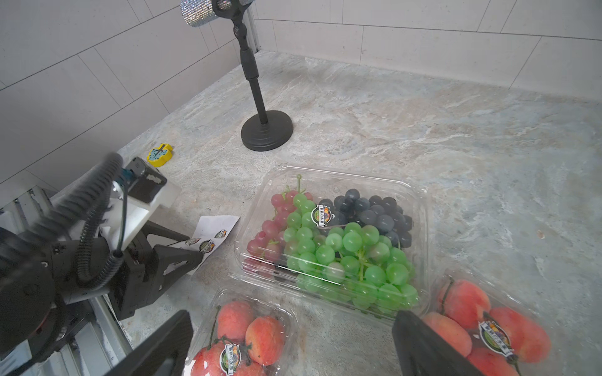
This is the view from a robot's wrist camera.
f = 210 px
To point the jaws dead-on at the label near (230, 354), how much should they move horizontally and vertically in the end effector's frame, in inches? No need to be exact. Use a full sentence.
To aim the arm at the label near (230, 354), jog it 2 in to the left and 5 in down.

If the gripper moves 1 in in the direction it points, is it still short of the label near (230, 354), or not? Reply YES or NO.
YES

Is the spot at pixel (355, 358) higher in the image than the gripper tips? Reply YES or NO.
NO.

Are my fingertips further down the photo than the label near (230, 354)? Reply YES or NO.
NO.

